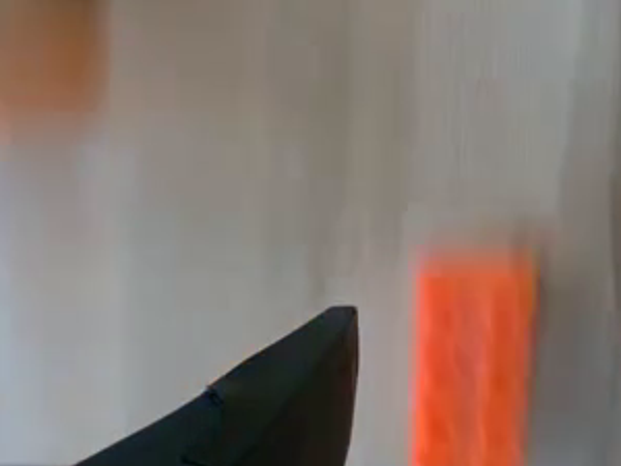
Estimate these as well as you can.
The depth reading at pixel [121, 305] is 8.8 inches.
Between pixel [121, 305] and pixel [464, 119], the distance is 4.8 inches.
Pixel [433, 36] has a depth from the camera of 7.1 inches.
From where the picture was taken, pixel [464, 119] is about 7.1 inches away.
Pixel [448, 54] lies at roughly 7.0 inches from the camera.
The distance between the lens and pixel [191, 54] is 8.0 inches.
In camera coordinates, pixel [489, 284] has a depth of 6.8 inches.
